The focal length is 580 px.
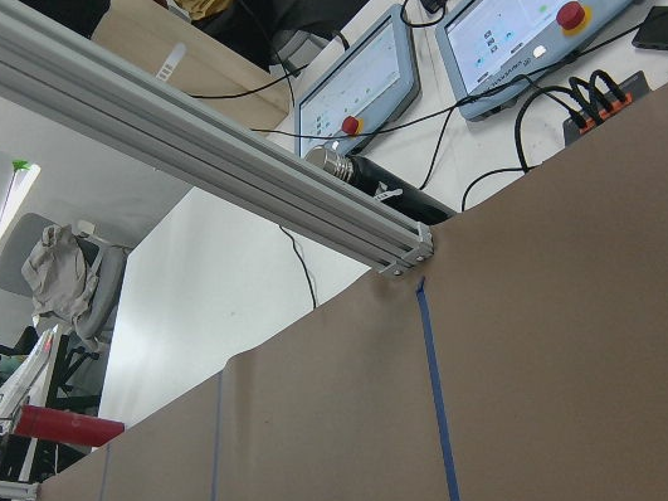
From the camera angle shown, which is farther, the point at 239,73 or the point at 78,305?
the point at 78,305

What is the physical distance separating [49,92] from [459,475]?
17.11 inches

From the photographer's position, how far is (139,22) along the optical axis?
3.567ft

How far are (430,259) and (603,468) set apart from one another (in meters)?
0.262

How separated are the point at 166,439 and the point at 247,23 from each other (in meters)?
1.043

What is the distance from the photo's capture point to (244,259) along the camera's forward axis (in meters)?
1.182

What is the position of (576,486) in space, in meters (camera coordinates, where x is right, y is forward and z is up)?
(0.174, 0.410, -0.169)

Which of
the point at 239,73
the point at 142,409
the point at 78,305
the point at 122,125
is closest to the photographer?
the point at 122,125

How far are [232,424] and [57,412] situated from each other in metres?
0.682

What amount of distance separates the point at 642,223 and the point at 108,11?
981 mm

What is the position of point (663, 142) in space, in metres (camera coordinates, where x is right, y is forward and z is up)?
(0.257, 0.451, 0.084)

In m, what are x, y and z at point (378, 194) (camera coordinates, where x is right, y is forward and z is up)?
(0.047, 0.623, 0.060)

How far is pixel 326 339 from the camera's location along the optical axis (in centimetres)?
69.8

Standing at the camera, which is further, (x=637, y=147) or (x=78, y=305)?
(x=78, y=305)

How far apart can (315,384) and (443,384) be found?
19.7 cm

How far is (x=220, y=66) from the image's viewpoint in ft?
3.906

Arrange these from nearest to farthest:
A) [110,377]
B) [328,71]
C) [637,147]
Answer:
[637,147], [328,71], [110,377]

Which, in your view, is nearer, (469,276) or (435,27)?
(469,276)

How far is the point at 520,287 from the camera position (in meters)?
0.507

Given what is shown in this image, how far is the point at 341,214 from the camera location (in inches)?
21.34

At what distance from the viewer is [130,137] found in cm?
44.7

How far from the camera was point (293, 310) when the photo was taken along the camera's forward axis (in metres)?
0.975

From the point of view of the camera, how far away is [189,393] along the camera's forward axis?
0.930 meters
